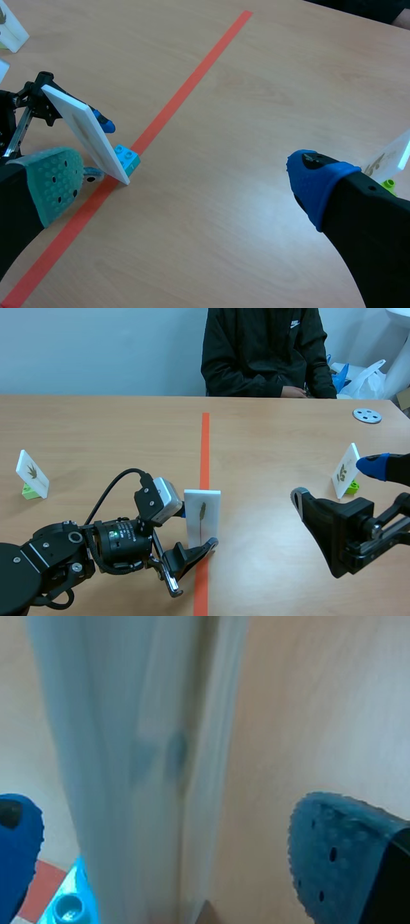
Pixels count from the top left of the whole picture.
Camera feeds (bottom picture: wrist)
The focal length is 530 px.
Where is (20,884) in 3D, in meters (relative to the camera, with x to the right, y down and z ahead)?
(-0.043, 0.027, 0.120)

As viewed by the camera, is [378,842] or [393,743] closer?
[378,842]

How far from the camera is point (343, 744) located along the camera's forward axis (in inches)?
7.93

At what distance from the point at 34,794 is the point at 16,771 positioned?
12 mm

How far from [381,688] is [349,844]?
123 mm

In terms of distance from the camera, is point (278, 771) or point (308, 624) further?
point (308, 624)

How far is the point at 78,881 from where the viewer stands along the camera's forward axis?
143 millimetres

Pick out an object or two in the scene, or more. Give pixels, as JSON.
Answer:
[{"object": "card", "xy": [120, 663]}]

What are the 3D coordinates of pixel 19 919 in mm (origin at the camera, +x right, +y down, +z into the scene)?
(-56, 46, 154)

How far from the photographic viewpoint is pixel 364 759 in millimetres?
199

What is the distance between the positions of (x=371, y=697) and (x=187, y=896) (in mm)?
116

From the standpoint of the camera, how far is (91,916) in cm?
13.8

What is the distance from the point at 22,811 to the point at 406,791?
0.134 m

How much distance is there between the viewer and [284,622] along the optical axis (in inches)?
9.35

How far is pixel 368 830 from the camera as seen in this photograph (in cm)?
10.6

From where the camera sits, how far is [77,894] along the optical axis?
140 millimetres

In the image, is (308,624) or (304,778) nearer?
(304,778)

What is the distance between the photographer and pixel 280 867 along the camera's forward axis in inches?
6.76
